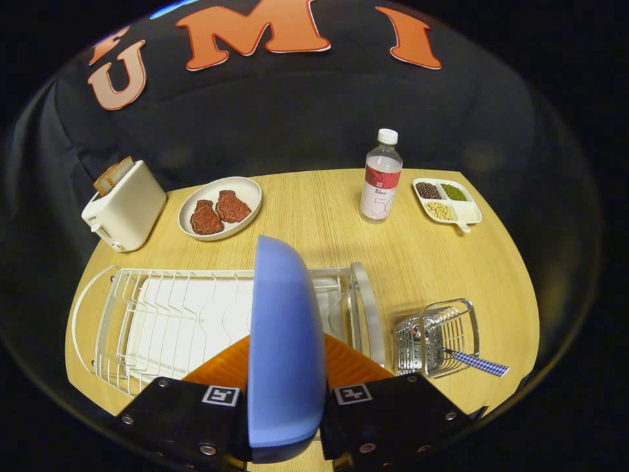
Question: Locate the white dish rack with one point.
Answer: column 168, row 321

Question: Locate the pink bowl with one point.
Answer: I can't find the pink bowl in this picture.

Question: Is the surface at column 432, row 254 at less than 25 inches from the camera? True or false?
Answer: True

